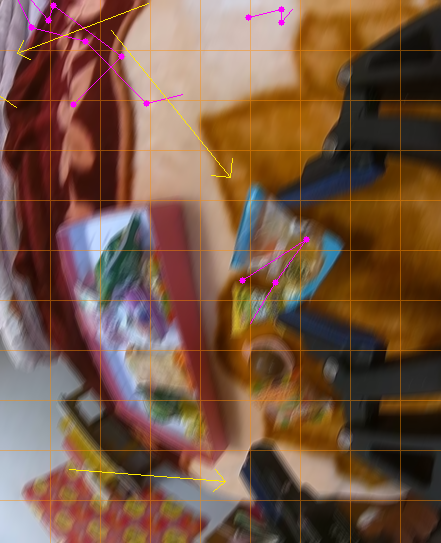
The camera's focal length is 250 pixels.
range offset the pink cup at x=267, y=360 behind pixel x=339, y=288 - 3 centimetres
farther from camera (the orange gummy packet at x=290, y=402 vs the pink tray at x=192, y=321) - the pink tray
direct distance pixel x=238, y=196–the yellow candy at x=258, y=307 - 7 centimetres
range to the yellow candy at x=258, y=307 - 14 centimetres
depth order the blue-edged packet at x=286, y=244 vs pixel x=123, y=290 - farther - pixel x=123, y=290
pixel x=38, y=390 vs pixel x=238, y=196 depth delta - 140 centimetres
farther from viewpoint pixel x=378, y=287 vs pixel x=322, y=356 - pixel x=378, y=287
